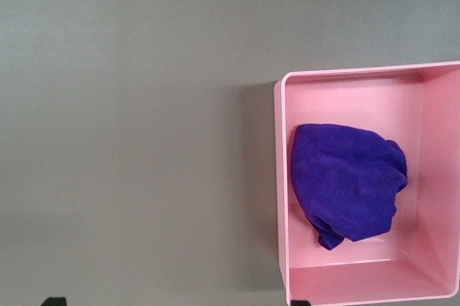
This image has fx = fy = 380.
Q1. Work out how far the purple cloth near (349, 172) is from the pink bin near (418, 105).
A: 32.2 cm
B: 14.8 cm
A1. B: 14.8 cm

Q2. Is the purple cloth more than 7 cm in width?
A: No
B: Yes
A2. B: Yes

Q3. How far into the scene is the purple cloth, counting from the camera?
A: 81.5 cm
B: 55.6 cm
A3. B: 55.6 cm

